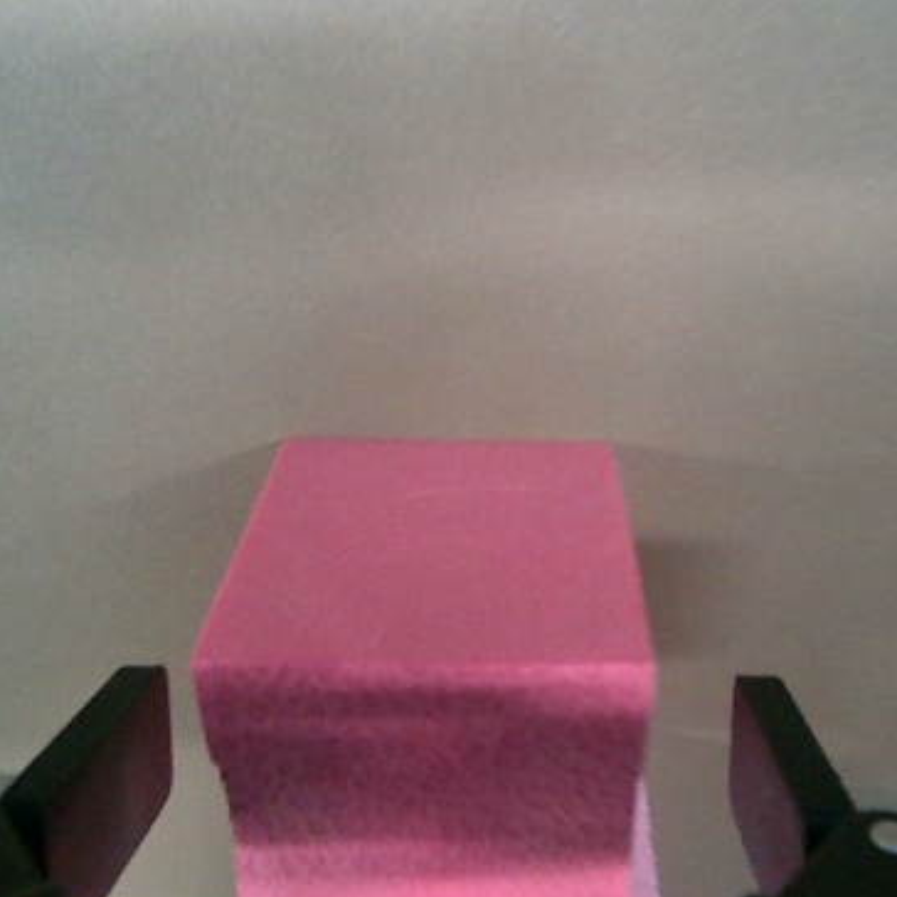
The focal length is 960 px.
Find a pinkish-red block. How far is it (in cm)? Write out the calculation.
Pixel: (425, 654)
Endpoints: (198, 692), (651, 692)
Span in pixels = 651 − 198 = 453 px
Real span ≈ 5.7 cm
Distance from the camera = focal length × real span / span in pixels = 960 × 5.7 / 453 = 12.1 cm
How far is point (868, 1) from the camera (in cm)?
13.9
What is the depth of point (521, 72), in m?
0.144
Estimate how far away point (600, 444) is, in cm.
16.9
